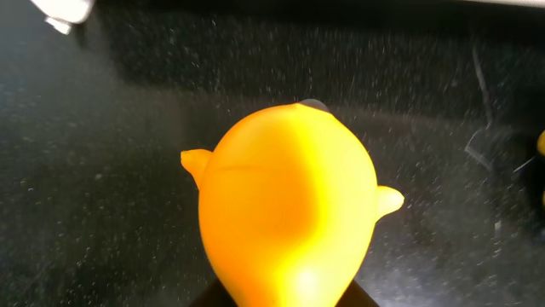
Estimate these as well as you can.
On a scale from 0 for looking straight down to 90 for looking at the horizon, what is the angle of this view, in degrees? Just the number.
18
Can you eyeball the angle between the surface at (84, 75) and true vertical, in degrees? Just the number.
90
